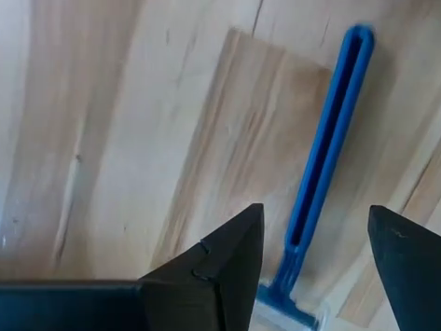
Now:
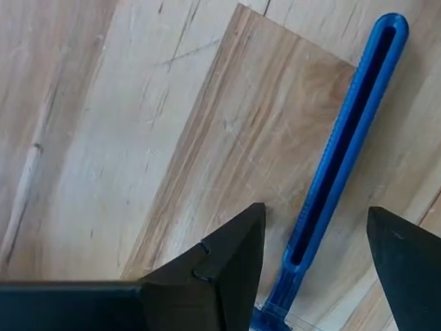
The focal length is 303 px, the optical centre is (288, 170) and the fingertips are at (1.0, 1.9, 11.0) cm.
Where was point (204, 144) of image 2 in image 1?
[211, 148]
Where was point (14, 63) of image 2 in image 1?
[57, 87]
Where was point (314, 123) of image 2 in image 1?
[303, 122]
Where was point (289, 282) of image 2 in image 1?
[292, 262]
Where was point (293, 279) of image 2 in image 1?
[295, 258]
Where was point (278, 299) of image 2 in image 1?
[283, 277]
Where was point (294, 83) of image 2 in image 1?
[282, 89]
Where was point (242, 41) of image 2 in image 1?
[236, 58]
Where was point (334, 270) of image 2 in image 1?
[332, 251]
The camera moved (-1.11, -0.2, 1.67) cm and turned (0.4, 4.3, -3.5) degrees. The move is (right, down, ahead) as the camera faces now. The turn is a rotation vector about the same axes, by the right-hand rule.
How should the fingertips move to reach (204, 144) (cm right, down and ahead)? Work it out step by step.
Same point in image 1: (211, 148)
Lens distortion: small
Without the rotation = (211, 148) rotated by (-0.4, -4.3, 3.5) degrees = (188, 144)
Parallax in x = 188 - 204 = -16 px
Pixels from centre = 188 - 288 = -100 px
Depth = (focal length * move right - pixels from centre * move ahead) / parallax = (303 * (-1.11) - (-100) * 1.67) / (-16) = (-336.33 - (-167)) / (-16) = -169.33 / (-16) = 10.6 cm
Right of the camera = (x - centre x) * depth / focal length = (204 - 288) * 10.6 / 303 = -2.9 cm
Down from the camera = (y - centre y) * depth / focal length = (144 - 170) * 10.6 / 303 = -0.9 cm
Offset = (right, down, depth) - fingertips = (-2.9, -0.9, 10.6) - (1.0, 1.9, 11.0) = (-3.9, -2.8, -0.4) cm
If I closed now, would that point be between the fingertips? no
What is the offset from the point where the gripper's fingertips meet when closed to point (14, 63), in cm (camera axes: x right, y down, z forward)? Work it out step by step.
Same point in image 1: (57, 87)
Lens distortion: small
Without the rotation = (57, 87) rotated by (-0.4, -4.3, 3.5) degrees = (25, 69)
Parallax in x = 25 - 14 = 11 px
Pixels from centre = 25 - 288 = -263 px
Depth = (focal length * move right - pixels from centre * move ahead) / parallax = (303 * (-1.11) - (-263) * 1.67) / 11 = (-336.33 - (-439.21)) / 11 = 102.88 / 11 = 9.4 cm
Right of the camera = (x - centre x) * depth / focal length = (14 - 288) * 9.4 / 303 = -8.5 cm
Down from the camera = (y - centre y) * depth / focal length = (63 - 170) * 9.4 / 303 = -3.3 cm
Offset = (right, down, depth) - fingertips = (-8.5, -3.3, 9.4) - (1.0, 1.9, 11.0) = (-9.5, -5.2, -1.6) cm
If I closed now, would that point be between the fingertips? no
